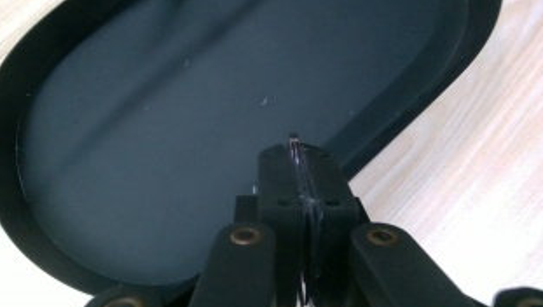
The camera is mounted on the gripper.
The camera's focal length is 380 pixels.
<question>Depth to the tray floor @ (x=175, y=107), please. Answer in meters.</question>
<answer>0.207</answer>
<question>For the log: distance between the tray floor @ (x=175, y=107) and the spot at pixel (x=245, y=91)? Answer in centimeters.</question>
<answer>4.0</answer>
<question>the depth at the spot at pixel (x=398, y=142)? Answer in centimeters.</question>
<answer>22.4</answer>
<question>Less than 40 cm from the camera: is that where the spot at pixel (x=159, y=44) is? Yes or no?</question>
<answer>yes</answer>
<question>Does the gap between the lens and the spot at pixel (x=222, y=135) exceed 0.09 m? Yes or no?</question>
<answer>yes</answer>
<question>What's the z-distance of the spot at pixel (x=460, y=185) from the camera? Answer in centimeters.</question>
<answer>22.7</answer>
